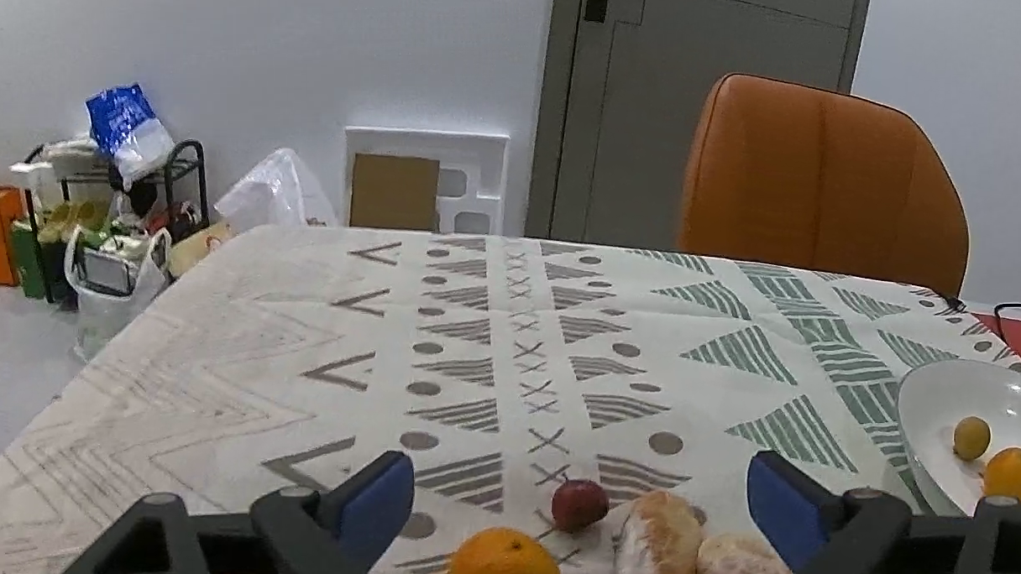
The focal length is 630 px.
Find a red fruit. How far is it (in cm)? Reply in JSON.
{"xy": [578, 503], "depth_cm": 26.2}
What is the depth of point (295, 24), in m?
1.463
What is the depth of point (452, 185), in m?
1.700
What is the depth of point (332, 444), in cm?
28.2
